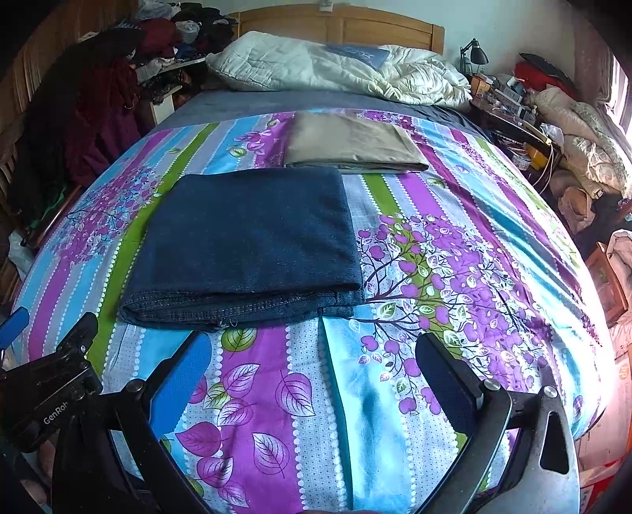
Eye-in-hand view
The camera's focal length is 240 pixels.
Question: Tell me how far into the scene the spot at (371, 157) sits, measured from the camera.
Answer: about 47.8 cm

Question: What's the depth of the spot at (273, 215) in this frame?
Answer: about 33.8 cm

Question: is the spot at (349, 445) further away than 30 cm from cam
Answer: no

